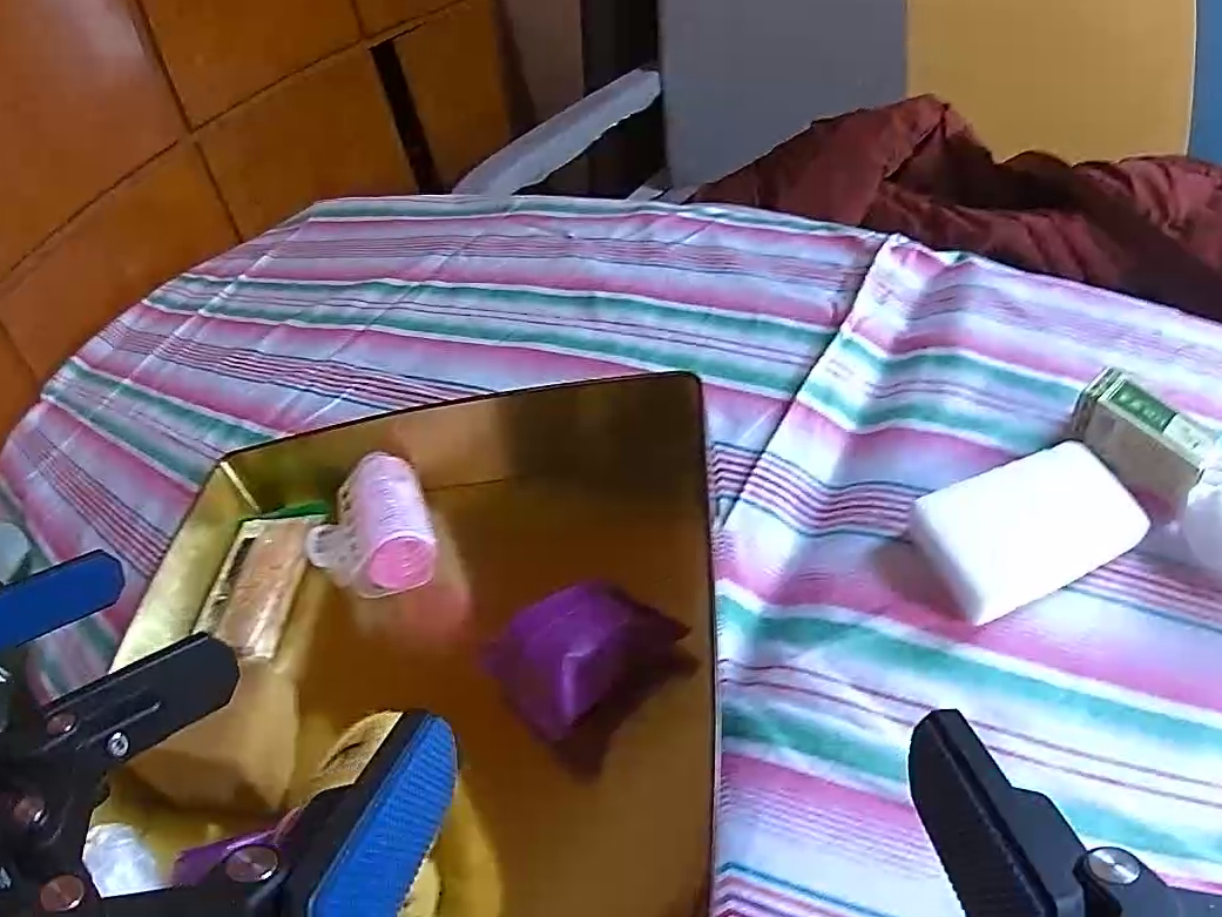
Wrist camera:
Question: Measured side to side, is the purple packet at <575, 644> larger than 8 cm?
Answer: no

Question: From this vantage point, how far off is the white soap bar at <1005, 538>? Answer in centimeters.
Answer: around 26.3 cm

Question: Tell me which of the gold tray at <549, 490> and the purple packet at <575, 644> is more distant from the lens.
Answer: the gold tray

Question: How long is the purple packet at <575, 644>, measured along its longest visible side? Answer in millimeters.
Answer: around 61 mm

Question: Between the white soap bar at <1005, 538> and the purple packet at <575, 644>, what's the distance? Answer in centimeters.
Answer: around 16.9 cm

